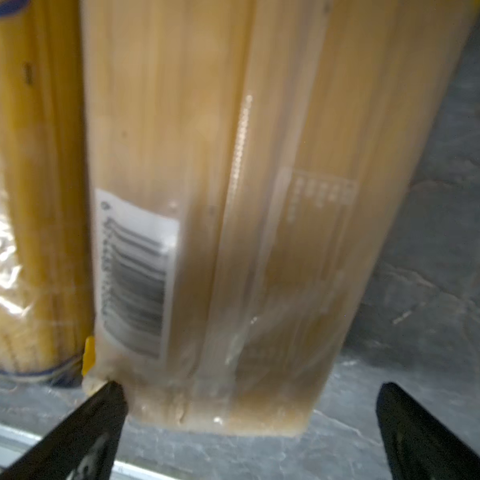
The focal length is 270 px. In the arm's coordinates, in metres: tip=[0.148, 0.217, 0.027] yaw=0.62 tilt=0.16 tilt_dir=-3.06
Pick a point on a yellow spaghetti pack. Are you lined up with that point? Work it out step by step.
Yellow spaghetti pack: pixel (238, 209)
Spot straight below the gripper: (250, 393)
Error right in the image ≈ -0.001 m
Error up in the image ≈ 0.066 m
Image right, in the arm's axes = (cos(yaw), sin(yaw)) = (cos(0.62), sin(0.62)) = (0.814, 0.581)
Image up, in the arm's axes = (-sin(yaw), cos(yaw)) = (-0.581, 0.814)
Move = error right · image right + error up · image up = -0.001 · (0.814, 0.581) + 0.066 · (-0.581, 0.814) = (-0.039, 0.053) m
New position = tip + move = (0.148, 0.217) + (-0.039, 0.053) = (0.109, 0.270) m
Length of the move = √((-0.039)² + 0.053²) = 0.066 m
Lined up (within 0.02 m)? 0.066 ≥ 0.02, so no
